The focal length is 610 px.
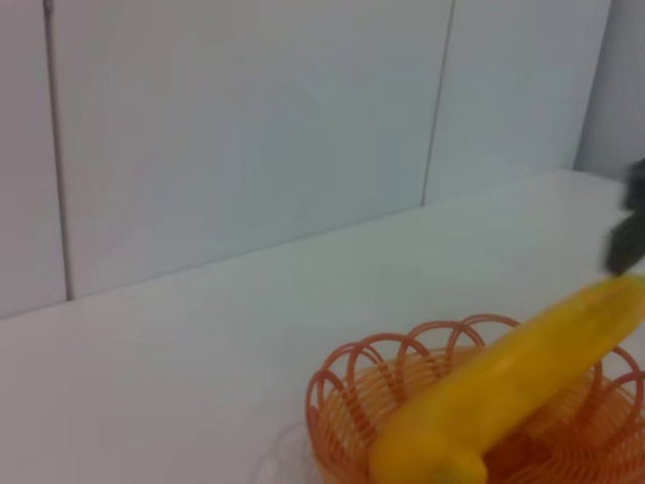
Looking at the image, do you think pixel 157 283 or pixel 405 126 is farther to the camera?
pixel 405 126

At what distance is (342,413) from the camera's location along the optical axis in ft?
0.916

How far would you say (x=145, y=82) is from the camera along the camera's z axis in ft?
1.288

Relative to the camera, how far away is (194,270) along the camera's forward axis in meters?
0.469

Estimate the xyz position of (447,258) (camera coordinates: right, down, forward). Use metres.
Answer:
(0.115, 0.012, 0.534)

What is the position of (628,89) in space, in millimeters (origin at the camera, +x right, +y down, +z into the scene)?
(425, -212, 843)

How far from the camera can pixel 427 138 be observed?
2.068 ft

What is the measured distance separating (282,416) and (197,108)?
22.2 centimetres

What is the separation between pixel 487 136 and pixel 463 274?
0.877ft

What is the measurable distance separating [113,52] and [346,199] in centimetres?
26.0

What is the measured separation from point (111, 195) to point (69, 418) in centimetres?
15.5

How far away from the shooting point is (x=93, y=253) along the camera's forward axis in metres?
0.408

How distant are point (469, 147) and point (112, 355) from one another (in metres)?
0.476

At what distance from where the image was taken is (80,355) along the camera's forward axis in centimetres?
35.4

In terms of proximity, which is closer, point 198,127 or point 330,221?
point 198,127

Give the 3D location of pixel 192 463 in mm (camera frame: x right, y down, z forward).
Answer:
(-56, 100, 282)

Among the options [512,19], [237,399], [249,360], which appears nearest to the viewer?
[237,399]

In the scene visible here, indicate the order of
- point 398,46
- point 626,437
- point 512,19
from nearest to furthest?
point 626,437 → point 398,46 → point 512,19

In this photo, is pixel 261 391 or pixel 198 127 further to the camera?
pixel 198 127

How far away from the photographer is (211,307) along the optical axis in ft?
1.375

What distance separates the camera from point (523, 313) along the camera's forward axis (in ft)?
1.470

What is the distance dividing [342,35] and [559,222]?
0.317m

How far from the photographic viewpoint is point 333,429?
0.270m
